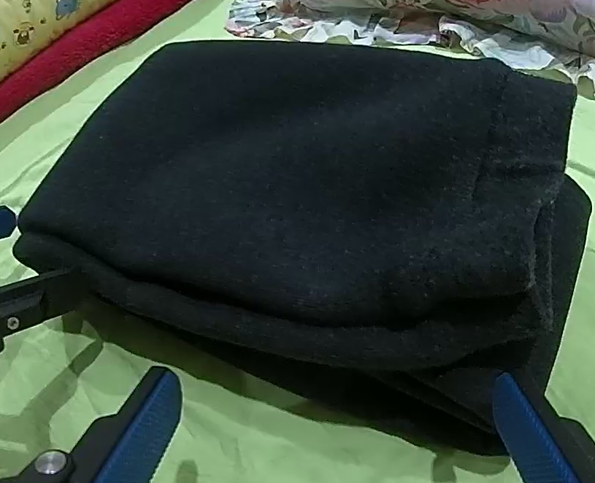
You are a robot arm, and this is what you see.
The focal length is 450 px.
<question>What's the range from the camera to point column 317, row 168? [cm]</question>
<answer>17.0 centimetres</answer>
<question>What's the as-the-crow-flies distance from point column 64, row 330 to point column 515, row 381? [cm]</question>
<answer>22.0 centimetres</answer>
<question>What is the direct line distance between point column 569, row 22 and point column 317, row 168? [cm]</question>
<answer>23.6 centimetres</answer>
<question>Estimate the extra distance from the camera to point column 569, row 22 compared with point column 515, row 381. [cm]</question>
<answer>14.8 centimetres</answer>
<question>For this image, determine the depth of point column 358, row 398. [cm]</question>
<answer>17.0 centimetres</answer>
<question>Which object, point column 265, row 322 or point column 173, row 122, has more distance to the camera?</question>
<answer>point column 173, row 122</answer>
